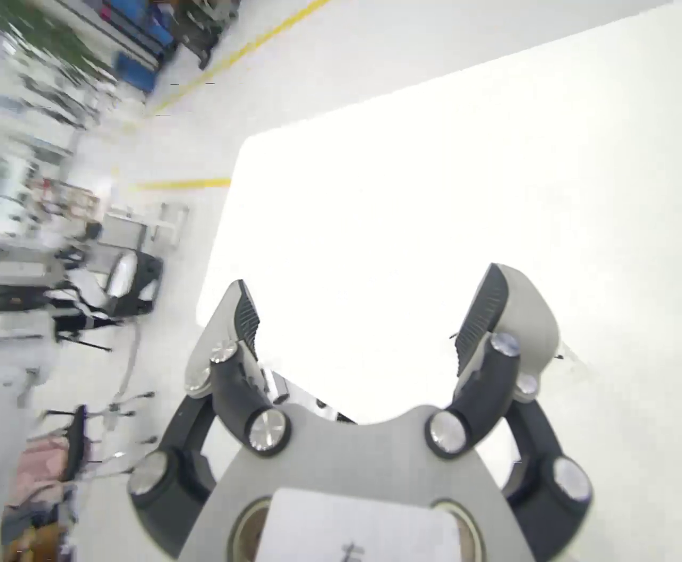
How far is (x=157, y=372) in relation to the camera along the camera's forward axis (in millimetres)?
2277

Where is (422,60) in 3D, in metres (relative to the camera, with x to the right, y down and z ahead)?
(0.330, -1.088, 1.278)

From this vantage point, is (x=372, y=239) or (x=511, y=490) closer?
(x=511, y=490)

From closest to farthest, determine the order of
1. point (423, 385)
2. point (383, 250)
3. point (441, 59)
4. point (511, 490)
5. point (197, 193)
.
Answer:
point (511, 490), point (423, 385), point (383, 250), point (441, 59), point (197, 193)

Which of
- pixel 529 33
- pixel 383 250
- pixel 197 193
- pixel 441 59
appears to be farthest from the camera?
pixel 197 193

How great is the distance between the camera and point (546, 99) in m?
0.308

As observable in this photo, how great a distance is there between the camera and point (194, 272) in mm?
2246

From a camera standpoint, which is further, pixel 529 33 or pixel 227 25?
pixel 227 25

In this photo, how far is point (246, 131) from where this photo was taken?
2169 millimetres

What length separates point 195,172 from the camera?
260.6 cm

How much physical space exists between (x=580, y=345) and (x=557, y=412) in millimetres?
76

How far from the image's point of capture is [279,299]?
1.709ft

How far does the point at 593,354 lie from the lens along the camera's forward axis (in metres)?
0.247

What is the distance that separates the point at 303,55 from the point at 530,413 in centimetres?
250.9

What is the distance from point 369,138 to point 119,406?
12.315 ft

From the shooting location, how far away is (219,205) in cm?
221.9

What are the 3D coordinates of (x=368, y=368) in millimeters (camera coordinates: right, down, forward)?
(11, 170, 382)

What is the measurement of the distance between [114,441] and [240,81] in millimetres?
3915

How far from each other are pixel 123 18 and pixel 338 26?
340.4 centimetres

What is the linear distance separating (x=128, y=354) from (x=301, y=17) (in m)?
3.835

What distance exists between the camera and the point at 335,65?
165.0cm

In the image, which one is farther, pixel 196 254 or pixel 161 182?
pixel 161 182

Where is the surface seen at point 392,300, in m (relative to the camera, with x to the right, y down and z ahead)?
(0.050, 0.060, 0.380)
